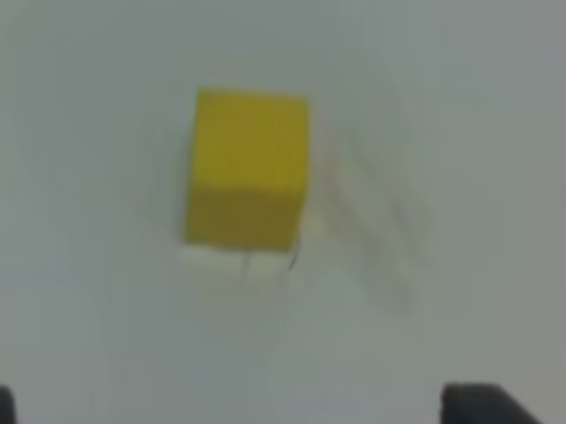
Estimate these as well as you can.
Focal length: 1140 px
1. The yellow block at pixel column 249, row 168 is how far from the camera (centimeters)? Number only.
36.9
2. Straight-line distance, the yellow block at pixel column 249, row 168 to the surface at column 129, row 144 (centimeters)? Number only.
7.1
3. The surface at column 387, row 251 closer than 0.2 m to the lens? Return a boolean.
False
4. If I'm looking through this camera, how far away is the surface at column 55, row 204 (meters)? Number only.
0.405
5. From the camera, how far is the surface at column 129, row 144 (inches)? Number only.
16.6
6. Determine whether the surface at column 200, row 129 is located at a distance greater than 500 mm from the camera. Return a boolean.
False
